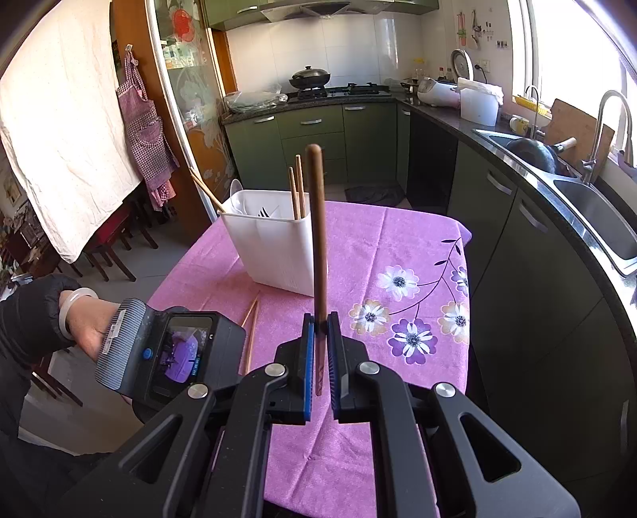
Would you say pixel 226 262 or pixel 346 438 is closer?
pixel 346 438

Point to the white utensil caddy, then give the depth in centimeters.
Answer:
[279, 252], 33.5 centimeters

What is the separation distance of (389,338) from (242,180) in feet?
6.220

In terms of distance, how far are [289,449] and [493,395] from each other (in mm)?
859

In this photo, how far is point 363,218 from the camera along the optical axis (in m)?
0.527

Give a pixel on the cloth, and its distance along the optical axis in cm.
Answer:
[252,319], 38.0 cm

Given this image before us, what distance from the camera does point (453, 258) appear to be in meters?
0.409

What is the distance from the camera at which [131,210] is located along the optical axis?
5.176 feet

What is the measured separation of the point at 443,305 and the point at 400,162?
1632mm

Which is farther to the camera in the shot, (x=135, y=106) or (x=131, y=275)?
(x=131, y=275)

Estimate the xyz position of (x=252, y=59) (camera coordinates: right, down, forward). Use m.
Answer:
(-0.558, -1.774, 1.540)

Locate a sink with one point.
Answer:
[589, 207]

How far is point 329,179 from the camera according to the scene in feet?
6.263

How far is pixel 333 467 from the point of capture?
8.36 inches

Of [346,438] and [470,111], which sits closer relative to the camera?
[346,438]

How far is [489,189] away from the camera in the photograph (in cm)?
65.3

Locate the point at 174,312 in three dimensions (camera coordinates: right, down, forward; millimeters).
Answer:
(-118, 41, 178)

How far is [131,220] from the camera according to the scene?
1.590 m

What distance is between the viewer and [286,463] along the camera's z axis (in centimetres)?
22.1

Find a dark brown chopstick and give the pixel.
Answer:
[317,238]

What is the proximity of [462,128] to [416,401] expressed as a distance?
107.3 centimetres
